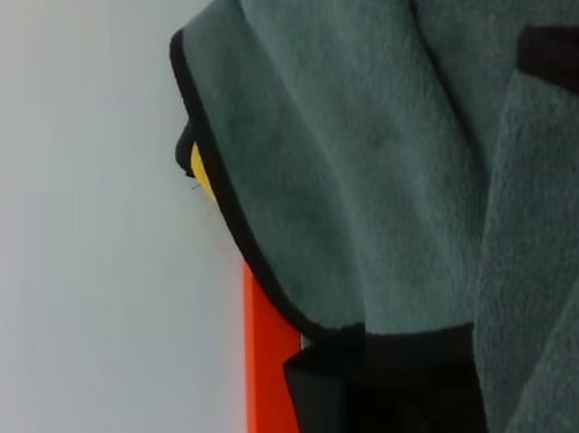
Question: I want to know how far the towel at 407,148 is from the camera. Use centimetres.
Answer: It's 24.3 centimetres away.

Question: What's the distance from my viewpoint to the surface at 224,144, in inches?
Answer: Around 13.4 inches.

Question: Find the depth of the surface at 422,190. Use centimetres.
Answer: It's about 24.1 centimetres away.

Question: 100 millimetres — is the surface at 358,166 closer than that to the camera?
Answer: no

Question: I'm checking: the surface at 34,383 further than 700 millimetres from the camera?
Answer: no

